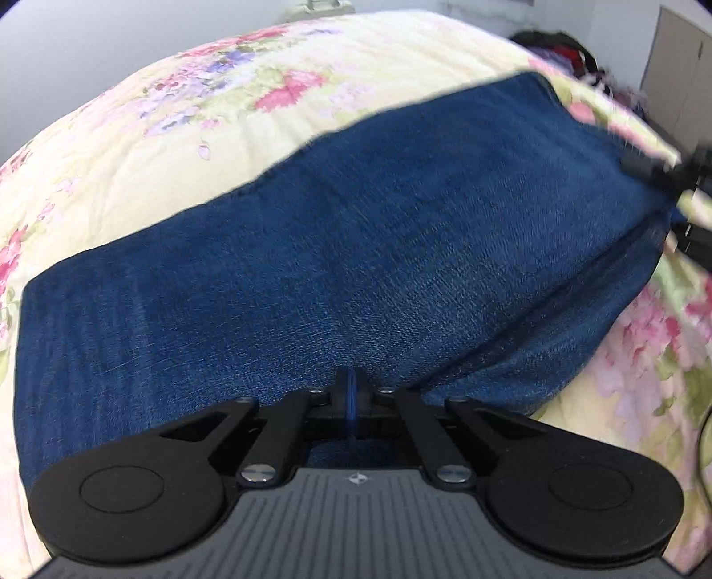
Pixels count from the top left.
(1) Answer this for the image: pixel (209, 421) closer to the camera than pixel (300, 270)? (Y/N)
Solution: Y.
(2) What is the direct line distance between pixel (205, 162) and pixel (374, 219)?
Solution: 19 centimeters.
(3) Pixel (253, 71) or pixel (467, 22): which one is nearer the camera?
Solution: Pixel (253, 71).
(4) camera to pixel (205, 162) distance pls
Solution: 27 centimeters.
